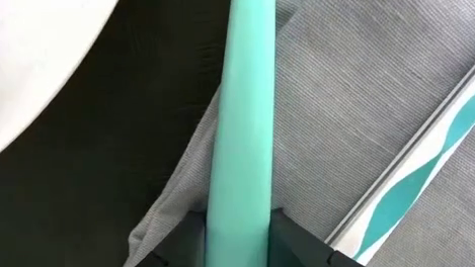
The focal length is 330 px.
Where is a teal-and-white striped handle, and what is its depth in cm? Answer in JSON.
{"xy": [433, 160], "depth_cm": 9.6}
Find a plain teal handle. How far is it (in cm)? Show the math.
Location: (241, 123)
Edge pixels: (211, 172), (271, 175)
Size in the image = √((271 - 211)² + (175 - 172)²) = 60 px
Real size ≈ 1.7 cm
Depth = focal length × real size / size in the image = 330 × 1.7 / 60 = 9.3 cm
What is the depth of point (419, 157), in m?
0.097
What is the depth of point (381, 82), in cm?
9.3
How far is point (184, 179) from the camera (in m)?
0.102
